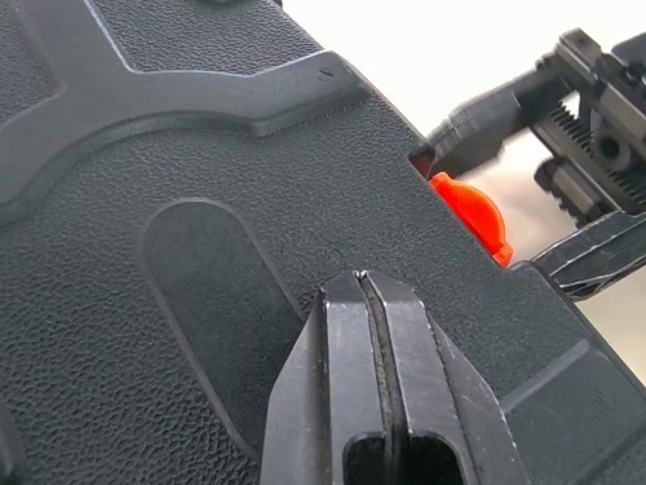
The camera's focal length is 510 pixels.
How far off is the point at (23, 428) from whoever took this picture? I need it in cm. Looks like 8.5 centimetres.
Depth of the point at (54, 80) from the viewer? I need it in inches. About 5.0 inches from the camera.
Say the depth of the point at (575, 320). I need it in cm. Estimated at 11.7 centimetres.
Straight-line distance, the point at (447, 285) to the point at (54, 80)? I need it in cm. Approximately 10.8 centimetres.
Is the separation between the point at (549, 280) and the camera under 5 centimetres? No
